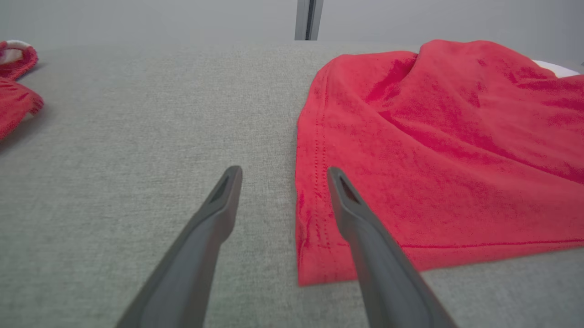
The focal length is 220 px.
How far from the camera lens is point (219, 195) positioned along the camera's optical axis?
0.284 ft

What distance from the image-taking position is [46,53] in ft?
0.889

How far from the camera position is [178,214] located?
12.2 cm

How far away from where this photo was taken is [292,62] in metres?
0.259

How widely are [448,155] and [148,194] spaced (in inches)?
8.06

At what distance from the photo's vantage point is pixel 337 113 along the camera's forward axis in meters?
0.179

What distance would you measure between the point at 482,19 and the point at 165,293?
0.907m

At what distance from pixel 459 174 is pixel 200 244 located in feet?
0.520

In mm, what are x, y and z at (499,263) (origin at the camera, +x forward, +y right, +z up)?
(118, 117, -60)

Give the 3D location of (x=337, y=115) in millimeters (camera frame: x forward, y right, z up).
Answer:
(176, 37, 33)

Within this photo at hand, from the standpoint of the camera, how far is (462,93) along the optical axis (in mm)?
202

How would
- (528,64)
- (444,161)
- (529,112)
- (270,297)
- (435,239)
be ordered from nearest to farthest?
(270,297), (435,239), (444,161), (529,112), (528,64)

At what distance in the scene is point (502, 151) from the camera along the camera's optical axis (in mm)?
165

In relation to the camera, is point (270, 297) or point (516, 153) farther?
point (516, 153)

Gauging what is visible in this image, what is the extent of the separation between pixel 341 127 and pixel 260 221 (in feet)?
0.305

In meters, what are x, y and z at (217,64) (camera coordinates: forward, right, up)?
(0.247, -0.081, 0.104)

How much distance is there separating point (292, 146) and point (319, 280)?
0.088m

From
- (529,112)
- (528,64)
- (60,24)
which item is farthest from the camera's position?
(60,24)

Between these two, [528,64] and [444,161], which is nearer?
[444,161]

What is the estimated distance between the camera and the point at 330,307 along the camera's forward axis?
10.0 centimetres

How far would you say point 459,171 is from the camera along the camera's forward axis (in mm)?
144

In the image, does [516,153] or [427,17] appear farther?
[427,17]

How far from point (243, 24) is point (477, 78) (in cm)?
52.8
